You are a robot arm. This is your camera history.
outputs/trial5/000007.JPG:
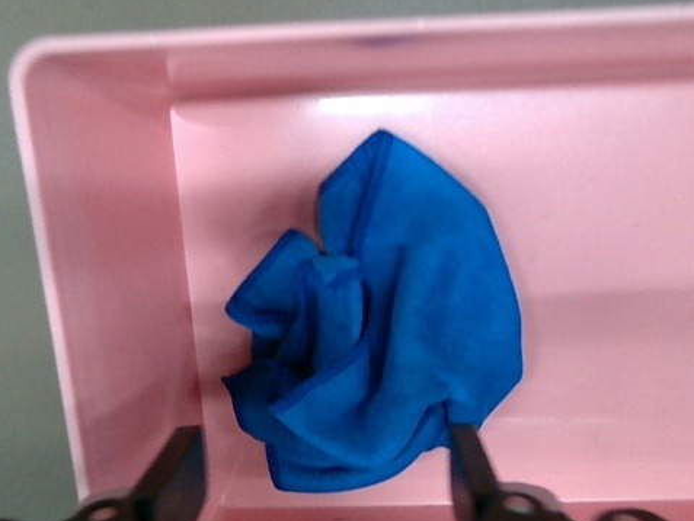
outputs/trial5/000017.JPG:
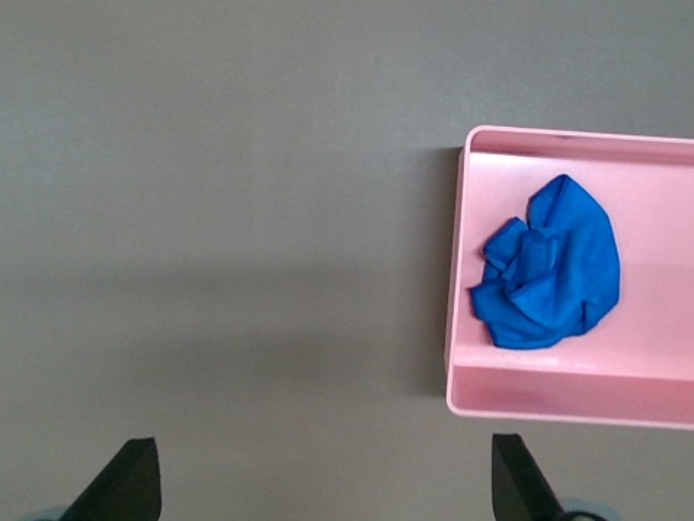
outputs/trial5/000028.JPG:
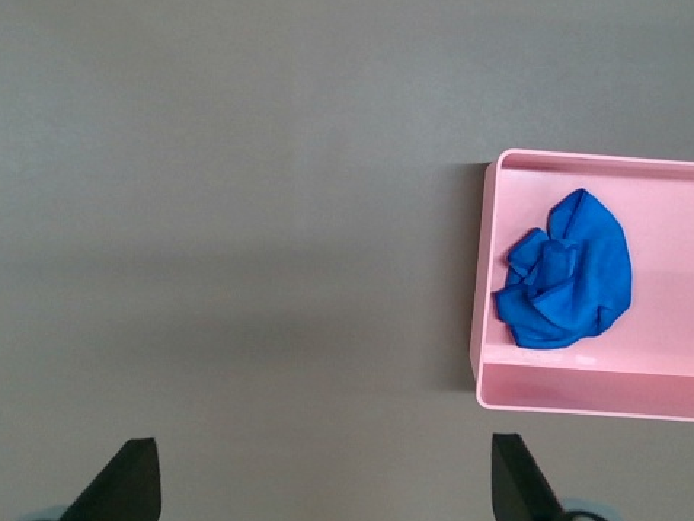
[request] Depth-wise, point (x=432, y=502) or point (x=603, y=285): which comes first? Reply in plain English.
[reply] From the camera's viewpoint, the closer of point (x=432, y=502) and point (x=603, y=285) is point (x=603, y=285).
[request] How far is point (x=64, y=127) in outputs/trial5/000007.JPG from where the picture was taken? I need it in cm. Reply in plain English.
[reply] In camera coordinates, point (x=64, y=127) in outputs/trial5/000007.JPG has a depth of 19 centimeters.
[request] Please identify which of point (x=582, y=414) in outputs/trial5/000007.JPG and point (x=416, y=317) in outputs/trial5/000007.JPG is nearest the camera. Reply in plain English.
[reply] Between point (x=582, y=414) in outputs/trial5/000007.JPG and point (x=416, y=317) in outputs/trial5/000007.JPG, the one more in the foreground is point (x=416, y=317) in outputs/trial5/000007.JPG.
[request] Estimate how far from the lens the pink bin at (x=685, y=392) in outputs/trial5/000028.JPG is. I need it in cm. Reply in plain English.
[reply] The range from the camera to the pink bin at (x=685, y=392) in outputs/trial5/000028.JPG is 58 centimeters.
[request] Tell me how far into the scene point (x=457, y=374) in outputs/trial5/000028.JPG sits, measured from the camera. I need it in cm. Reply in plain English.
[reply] Point (x=457, y=374) in outputs/trial5/000028.JPG has a depth from the camera of 63 centimeters.
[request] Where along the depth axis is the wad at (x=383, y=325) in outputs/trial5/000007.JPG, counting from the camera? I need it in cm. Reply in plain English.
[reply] The wad at (x=383, y=325) in outputs/trial5/000007.JPG lies at roughly 25 centimeters from the camera.
